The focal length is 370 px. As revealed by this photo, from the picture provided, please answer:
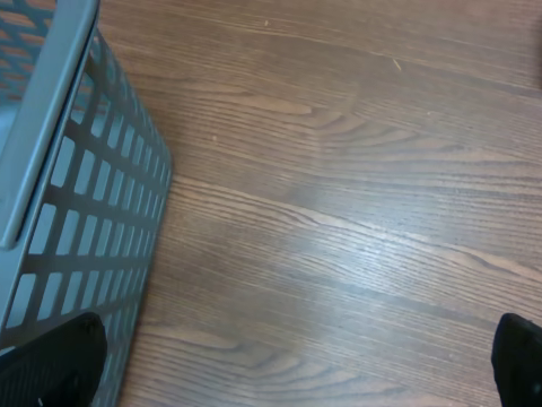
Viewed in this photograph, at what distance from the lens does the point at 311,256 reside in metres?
0.413

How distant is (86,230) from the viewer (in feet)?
0.795

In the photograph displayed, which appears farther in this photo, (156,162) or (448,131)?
(448,131)

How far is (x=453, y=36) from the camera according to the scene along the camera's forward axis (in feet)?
1.475

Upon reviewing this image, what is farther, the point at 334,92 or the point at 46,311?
the point at 334,92

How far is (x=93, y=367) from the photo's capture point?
3.54 inches

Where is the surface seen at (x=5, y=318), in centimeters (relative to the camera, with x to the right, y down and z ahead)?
(-11.3, 4.9, 16.2)

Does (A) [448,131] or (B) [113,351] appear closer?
(B) [113,351]

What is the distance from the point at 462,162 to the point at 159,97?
37.4 cm

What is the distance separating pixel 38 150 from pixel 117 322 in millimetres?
108

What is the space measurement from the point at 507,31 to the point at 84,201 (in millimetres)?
517

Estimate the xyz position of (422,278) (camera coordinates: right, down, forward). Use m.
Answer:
(0.171, 0.084, 0.401)

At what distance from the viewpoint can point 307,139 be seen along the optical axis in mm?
437

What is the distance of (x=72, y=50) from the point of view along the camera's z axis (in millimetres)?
172

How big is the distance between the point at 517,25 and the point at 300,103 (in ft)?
0.980

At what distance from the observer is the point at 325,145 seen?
0.435 metres

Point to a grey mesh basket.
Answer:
(34, 192)

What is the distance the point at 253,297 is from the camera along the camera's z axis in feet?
1.345
